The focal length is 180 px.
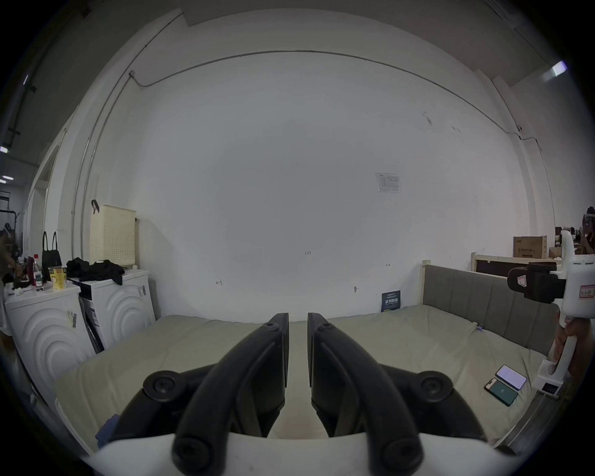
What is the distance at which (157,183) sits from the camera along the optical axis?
1.16 m

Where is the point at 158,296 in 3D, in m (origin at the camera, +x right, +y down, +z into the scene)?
(-1.187, 0.495, 1.143)

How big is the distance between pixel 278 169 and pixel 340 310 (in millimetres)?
1123

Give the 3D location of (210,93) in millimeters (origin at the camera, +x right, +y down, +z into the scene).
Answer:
(-841, -1406, 1183)

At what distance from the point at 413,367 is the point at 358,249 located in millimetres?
854

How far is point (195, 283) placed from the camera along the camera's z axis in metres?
1.16

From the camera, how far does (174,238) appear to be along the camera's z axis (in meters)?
1.16

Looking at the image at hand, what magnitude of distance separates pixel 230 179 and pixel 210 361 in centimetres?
114.7

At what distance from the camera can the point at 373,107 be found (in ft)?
4.07

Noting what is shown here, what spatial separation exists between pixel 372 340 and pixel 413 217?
3.311 ft

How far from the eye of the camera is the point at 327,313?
3.902ft

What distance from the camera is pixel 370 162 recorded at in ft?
4.03

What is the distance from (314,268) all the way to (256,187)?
69.7 cm

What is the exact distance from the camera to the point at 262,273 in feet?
3.87

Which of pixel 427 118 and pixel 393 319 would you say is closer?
pixel 393 319

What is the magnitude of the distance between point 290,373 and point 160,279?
1265mm

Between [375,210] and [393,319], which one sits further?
[375,210]

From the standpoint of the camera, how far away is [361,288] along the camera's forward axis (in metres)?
1.21

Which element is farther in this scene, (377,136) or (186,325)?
(377,136)

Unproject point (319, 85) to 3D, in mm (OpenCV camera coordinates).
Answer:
(198, -1428, 1227)

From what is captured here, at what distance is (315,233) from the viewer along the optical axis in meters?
1.20
